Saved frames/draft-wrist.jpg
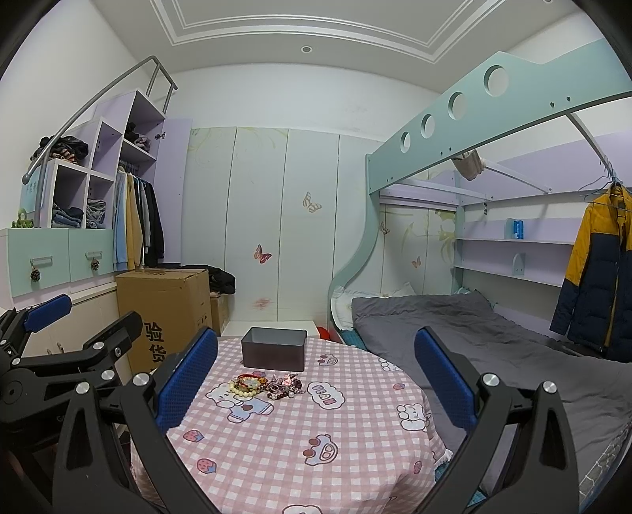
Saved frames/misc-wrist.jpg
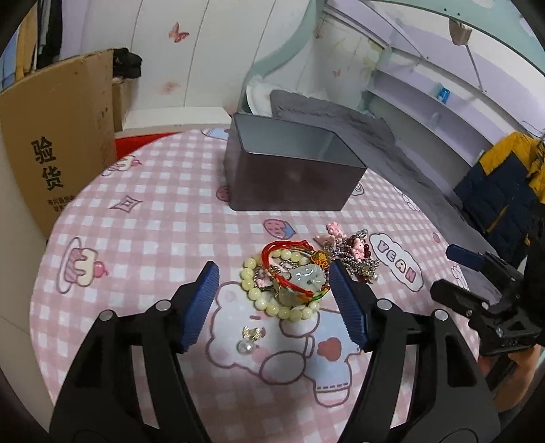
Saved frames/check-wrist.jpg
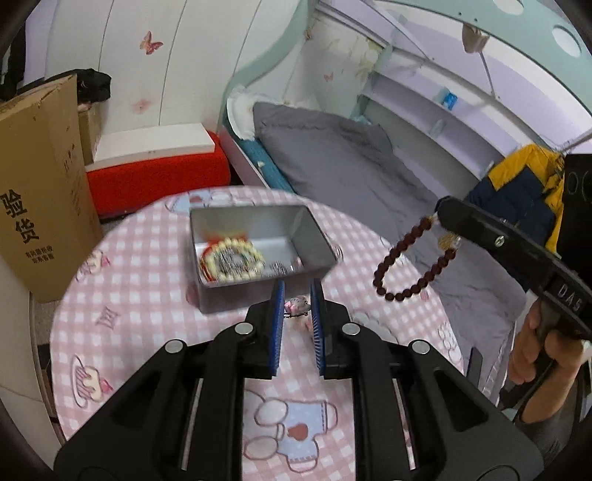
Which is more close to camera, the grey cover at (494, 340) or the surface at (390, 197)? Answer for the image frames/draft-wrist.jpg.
The grey cover at (494, 340)

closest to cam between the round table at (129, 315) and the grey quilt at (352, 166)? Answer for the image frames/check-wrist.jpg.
The round table

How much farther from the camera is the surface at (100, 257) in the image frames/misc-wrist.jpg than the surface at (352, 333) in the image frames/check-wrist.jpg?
5 cm

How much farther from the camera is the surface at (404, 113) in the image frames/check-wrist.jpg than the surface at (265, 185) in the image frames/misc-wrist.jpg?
124 cm

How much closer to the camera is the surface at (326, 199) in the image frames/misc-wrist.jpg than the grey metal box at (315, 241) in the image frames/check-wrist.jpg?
4 cm

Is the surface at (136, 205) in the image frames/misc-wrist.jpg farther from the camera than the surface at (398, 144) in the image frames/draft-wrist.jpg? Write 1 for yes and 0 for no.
0

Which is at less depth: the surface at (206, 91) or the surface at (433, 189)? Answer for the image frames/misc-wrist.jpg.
The surface at (433, 189)

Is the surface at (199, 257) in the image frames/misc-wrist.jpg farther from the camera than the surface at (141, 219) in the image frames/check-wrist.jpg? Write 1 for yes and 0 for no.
0

